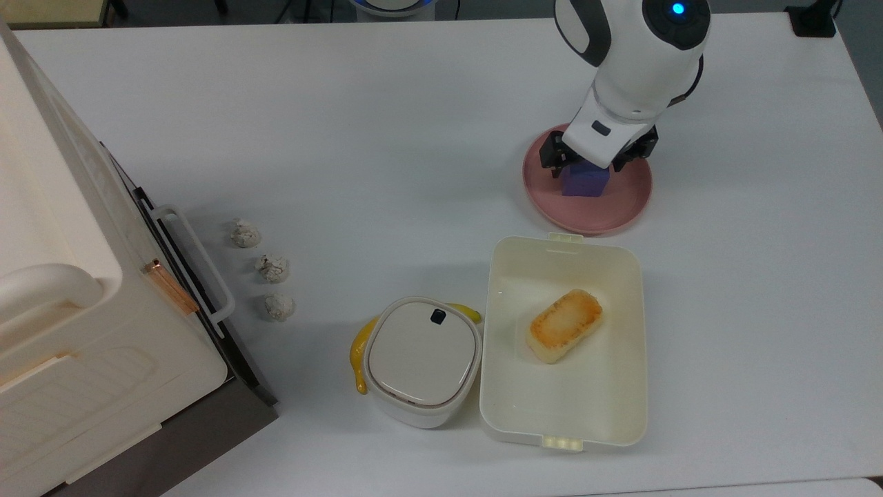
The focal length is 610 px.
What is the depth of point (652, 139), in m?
0.813
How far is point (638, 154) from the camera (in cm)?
86.1
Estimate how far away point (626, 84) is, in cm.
63.7
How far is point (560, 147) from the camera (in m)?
0.804
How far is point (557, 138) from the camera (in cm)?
80.9
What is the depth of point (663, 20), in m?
0.576
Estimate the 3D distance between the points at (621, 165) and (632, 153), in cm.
2.7
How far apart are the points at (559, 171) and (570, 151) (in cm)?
4.2
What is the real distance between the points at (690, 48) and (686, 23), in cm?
2.4
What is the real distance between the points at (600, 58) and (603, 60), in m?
0.004
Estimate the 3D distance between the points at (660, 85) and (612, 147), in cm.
9.6
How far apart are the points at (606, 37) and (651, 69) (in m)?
0.062
